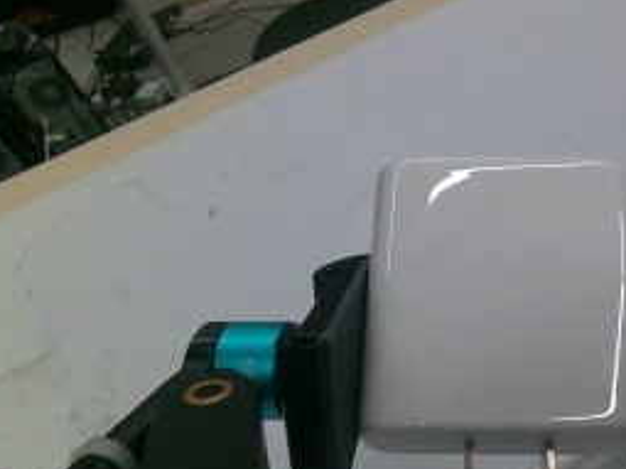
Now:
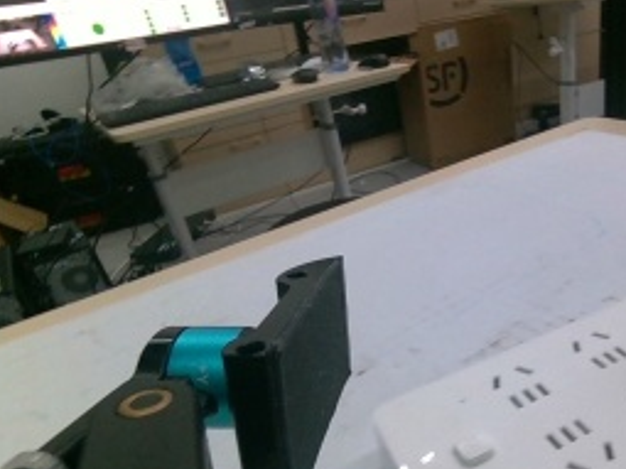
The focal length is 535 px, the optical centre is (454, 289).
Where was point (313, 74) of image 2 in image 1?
out of view
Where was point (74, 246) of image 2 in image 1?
[32, 53]
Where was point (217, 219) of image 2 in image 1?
[184, 15]
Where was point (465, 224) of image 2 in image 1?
[560, 34]
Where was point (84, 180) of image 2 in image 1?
out of view
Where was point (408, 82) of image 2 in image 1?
out of view
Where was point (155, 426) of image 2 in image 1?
on the gripper
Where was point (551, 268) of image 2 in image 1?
out of view
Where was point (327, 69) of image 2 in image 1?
out of view
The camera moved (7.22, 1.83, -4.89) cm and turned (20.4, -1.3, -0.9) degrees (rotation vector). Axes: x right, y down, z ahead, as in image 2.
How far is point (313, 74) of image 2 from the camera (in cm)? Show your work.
Same point in image 1: out of view, so can't triangulate
Depth ≈ 145.9 cm
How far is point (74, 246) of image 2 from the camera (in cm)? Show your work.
Same point in image 1: (32, 53)
Lens distortion: small
With the camera's turn undone = (32, 53) rotated by (-20.4, 1.3, 0.9) degrees = (88, 254)
Parallax in x = 88 - 74 = 14 px
Pixels from centre = 88 - 454 = -366 px
Depth = (focal length · move right - pixels from centre · move ahead) / parallax = (535 · 7.22 - (-366) · (-4.89)) / 14 = (3862.7 - 1789.74) / 14 = 2072.96 / 14 = 148.1 cm
